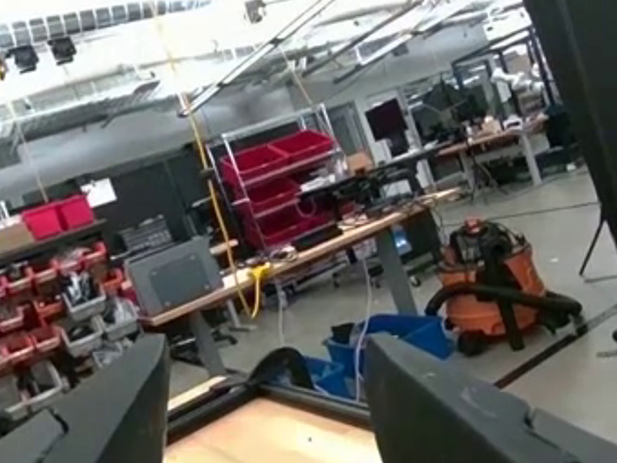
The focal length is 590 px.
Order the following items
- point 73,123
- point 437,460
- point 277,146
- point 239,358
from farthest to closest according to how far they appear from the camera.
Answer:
point 277,146 → point 73,123 → point 239,358 → point 437,460

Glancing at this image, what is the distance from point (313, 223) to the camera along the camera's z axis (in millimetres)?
5739

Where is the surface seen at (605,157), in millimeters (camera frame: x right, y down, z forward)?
(1082, -270, 2404)

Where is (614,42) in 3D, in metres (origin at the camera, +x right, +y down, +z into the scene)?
(0.983, -0.614, 2.138)

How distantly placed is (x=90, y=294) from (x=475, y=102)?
4.852 metres

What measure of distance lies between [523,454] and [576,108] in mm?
2573

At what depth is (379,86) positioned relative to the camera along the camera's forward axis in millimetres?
6102

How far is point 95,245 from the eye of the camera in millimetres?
2330

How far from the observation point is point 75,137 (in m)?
5.132

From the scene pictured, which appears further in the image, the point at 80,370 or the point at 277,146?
the point at 277,146

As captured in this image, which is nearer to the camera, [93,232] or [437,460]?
[437,460]

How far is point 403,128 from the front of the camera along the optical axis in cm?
523.7

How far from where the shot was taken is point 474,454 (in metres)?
0.074

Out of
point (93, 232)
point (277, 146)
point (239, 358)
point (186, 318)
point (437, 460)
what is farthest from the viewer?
point (277, 146)

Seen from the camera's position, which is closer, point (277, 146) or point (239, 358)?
point (239, 358)

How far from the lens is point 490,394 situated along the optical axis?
0.083 m

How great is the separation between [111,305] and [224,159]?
137.25 inches

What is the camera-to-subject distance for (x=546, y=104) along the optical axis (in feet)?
20.396

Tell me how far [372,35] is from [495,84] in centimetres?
130.7

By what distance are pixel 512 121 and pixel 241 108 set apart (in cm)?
265.0

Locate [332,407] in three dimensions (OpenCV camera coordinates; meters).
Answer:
(0.025, 0.205, 0.692)

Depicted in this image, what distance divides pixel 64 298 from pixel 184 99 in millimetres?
3571

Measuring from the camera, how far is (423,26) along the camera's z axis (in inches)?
240.34
